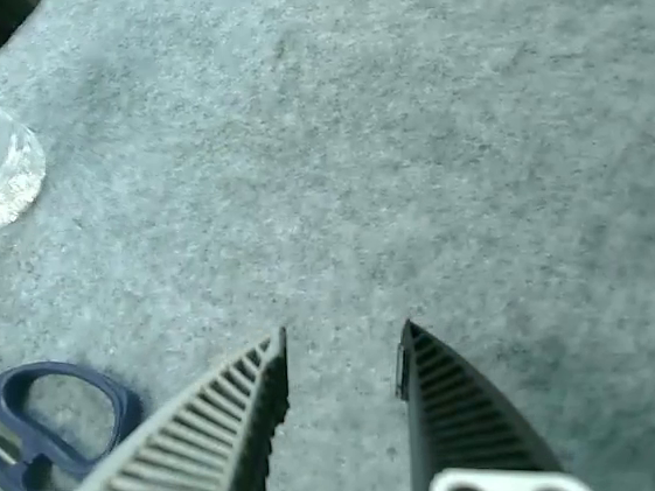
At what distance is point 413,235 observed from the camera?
0.622ft

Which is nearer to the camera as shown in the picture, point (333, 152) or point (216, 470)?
point (216, 470)

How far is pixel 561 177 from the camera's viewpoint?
0.180 meters

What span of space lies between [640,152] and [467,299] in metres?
0.075

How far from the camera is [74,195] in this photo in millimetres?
259

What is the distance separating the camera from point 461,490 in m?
0.075

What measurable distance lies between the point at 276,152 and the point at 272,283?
59mm

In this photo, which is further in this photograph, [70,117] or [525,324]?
[70,117]

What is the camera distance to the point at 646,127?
0.176 metres

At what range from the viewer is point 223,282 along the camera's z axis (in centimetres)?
20.9

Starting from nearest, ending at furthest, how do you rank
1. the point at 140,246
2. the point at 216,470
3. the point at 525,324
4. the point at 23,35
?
the point at 216,470 → the point at 525,324 → the point at 140,246 → the point at 23,35

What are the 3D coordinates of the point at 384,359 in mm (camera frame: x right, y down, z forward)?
(19, 38, 177)

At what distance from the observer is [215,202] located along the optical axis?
0.741 ft

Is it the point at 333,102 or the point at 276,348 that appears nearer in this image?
the point at 276,348

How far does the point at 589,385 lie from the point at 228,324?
4.87 inches

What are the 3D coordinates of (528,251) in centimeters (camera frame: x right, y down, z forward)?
(6.6, 0.2, 17.5)

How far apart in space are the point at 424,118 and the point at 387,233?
0.050 m

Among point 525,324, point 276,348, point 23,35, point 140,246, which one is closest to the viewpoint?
point 276,348

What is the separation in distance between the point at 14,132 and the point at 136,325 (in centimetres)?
12.4

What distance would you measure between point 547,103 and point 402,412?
0.120 m

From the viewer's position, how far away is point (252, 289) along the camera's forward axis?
20.3 cm

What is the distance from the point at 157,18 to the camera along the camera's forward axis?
11.26 inches

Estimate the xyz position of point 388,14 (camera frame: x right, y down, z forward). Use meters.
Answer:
(0.026, -0.100, 0.231)
